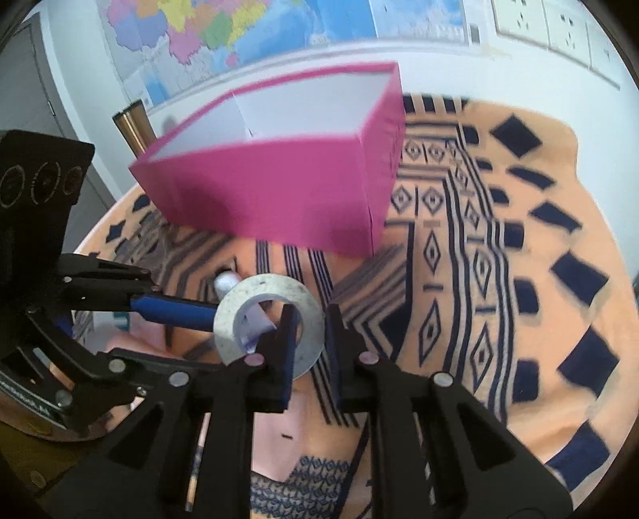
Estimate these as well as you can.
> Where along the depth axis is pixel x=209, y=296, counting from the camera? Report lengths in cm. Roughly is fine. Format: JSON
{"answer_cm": 20}
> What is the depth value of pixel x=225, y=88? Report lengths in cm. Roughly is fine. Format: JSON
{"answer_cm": 41}
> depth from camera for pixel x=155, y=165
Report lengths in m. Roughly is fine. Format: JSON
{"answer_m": 0.20}
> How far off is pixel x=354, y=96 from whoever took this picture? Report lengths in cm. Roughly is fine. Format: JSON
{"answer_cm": 30}
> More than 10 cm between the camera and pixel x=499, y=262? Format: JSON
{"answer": true}
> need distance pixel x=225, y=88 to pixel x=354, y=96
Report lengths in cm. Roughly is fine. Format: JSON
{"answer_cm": 29}
